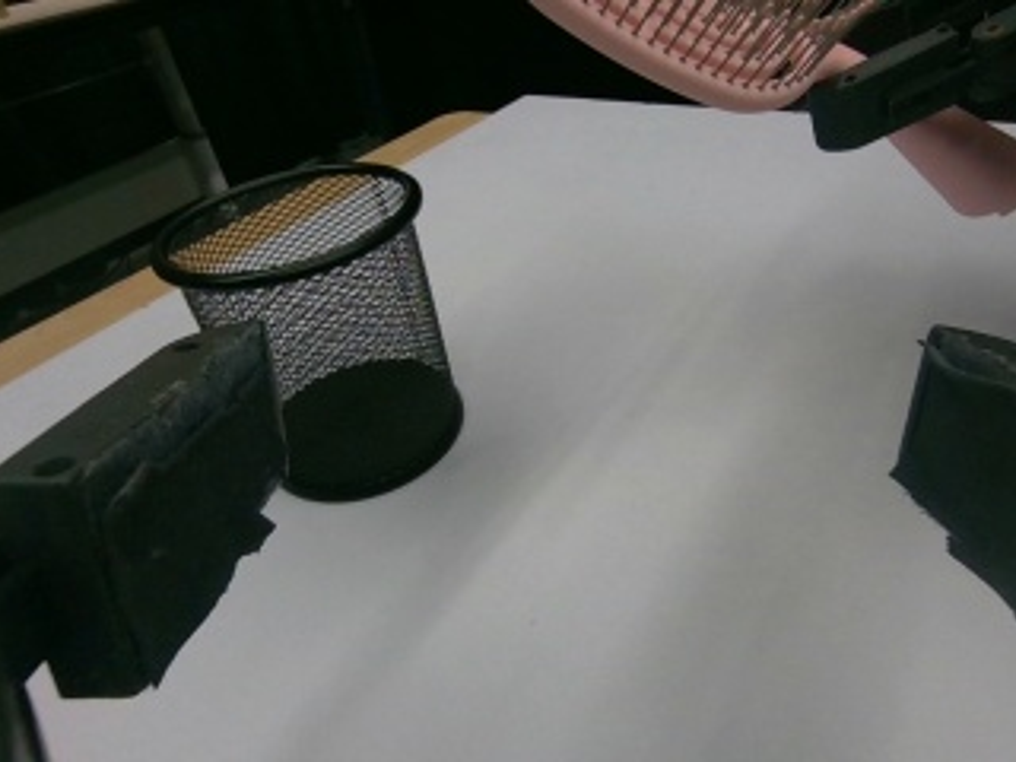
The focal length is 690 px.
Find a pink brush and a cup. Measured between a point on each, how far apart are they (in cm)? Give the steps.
Pink brush: at (741, 55), depth ~ 17.7 cm
Cup: at (366, 427), depth ~ 24.9 cm
Offset across the image ~ 15.3 cm
Depth offset = 24.9 - 17.7 = 7.2 cm
Total distance = sqrt(offset across the image**2 + depth offset**2) = sqrt(15.3**2 + 7.2**2) = 16.9 cm
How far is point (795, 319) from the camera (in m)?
0.319
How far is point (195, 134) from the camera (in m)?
1.640
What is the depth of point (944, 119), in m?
0.223
